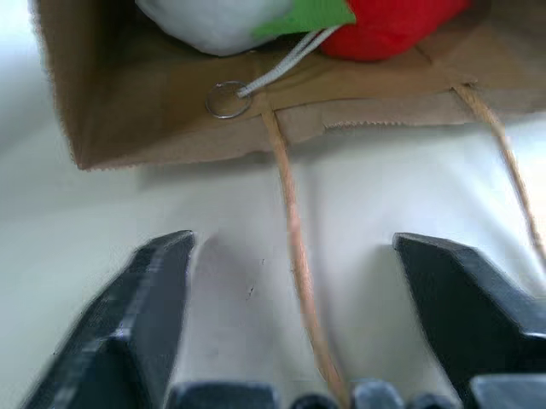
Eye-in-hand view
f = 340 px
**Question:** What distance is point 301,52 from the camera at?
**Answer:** 138 millimeters

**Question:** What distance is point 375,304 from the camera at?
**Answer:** 100 millimeters

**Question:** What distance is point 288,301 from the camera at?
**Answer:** 102 millimeters

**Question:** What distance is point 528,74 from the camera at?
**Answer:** 139 millimeters

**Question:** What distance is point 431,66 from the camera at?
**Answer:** 144 millimeters

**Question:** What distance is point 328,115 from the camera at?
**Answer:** 129 millimeters

